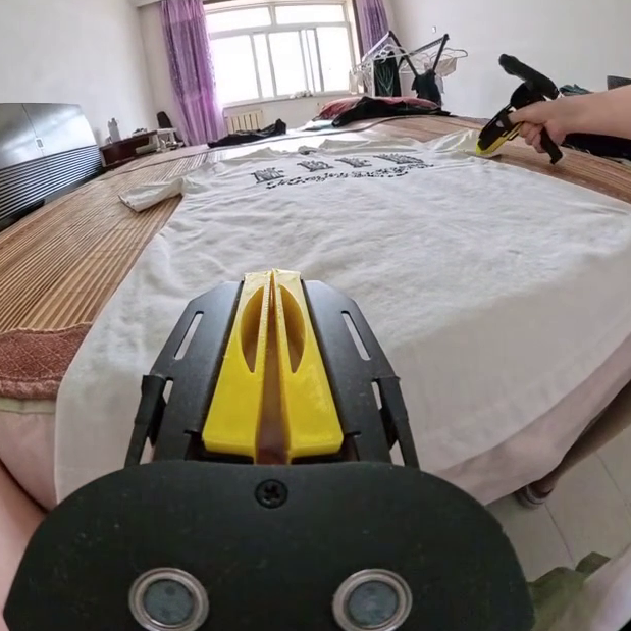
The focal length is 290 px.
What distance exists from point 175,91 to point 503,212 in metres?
6.14

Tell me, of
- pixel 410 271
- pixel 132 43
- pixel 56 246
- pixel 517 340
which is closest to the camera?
pixel 517 340

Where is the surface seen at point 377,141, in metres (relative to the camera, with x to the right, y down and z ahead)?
(0.290, -0.730, 1.083)

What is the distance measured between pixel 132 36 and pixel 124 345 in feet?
20.49

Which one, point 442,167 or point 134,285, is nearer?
point 134,285

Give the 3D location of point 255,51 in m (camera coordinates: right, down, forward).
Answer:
(-0.995, -5.157, 4.050)

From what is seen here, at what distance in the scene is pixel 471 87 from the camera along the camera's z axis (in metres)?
3.15

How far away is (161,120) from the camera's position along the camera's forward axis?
428.3 centimetres

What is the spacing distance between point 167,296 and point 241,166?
81.6 centimetres

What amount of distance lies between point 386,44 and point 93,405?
207.97 inches

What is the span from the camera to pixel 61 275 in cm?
35.2

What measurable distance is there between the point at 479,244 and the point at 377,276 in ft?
0.54

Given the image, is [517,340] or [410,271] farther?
[410,271]

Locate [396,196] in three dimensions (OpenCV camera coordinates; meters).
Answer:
(0.158, -0.220, 0.509)

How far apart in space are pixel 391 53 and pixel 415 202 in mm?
4752

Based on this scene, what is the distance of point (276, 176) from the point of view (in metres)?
0.69

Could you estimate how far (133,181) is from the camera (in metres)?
1.02

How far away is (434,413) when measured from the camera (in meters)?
0.19

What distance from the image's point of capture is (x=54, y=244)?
0.49 meters

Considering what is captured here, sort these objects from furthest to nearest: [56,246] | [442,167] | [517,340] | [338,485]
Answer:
[442,167], [56,246], [517,340], [338,485]

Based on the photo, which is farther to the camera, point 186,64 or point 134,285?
point 186,64

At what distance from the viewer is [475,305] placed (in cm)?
24.5

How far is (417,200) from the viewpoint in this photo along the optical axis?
0.49 meters
